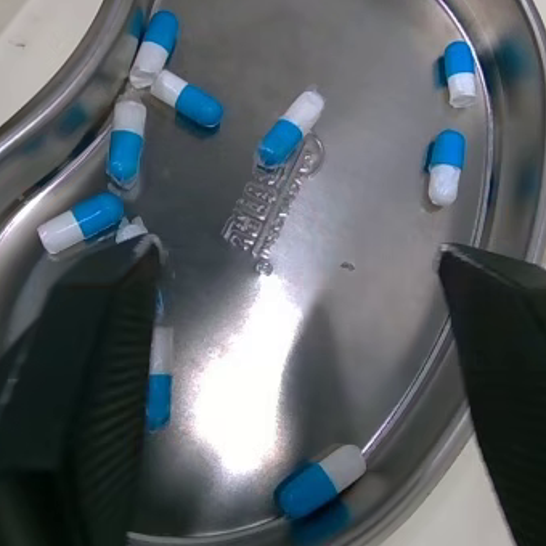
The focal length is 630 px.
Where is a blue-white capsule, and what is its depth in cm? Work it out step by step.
Location: (301, 119)
Edges: (262, 165), (318, 94)
Size in the image = sqrt((318 - 262)^2 + (165 - 94)^2) = 90 px
Real size: about 2.5 cm
Distance from the camera = focal length * real size / size in the image = 630 * 2.5 / 90 = 17.5 cm
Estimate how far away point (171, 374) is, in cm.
14.1
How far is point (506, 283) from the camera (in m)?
0.082
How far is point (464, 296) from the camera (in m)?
0.096
